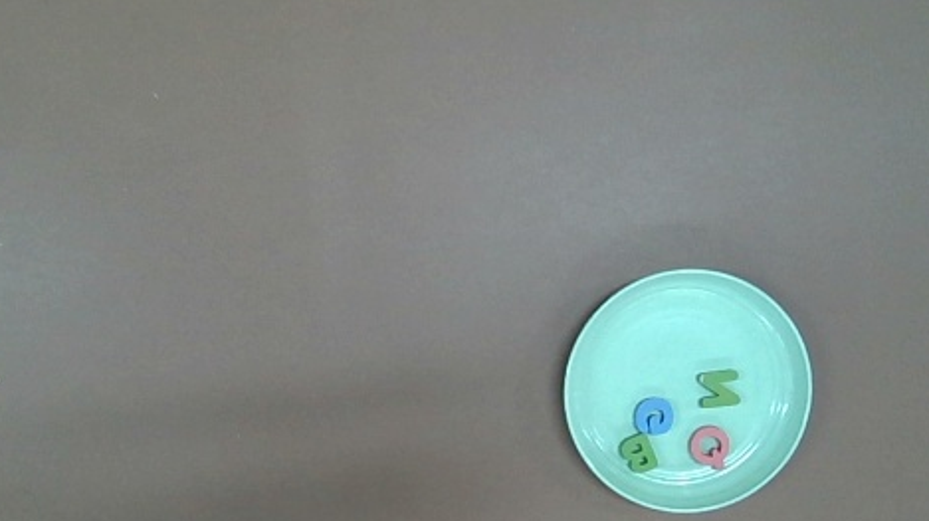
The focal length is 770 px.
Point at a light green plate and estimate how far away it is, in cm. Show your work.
Pixel: (690, 367)
Edges: (565, 391), (811, 391)
Span in pixels = 811 - 565 = 246 px
Physical span ~ 20.0 cm
Distance = focal length * physical span / span in pixels = 770 * 20.0 / 246 = 62.6 cm
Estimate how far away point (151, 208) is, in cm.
64.1
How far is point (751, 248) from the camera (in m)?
0.624
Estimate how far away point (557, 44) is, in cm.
61.3
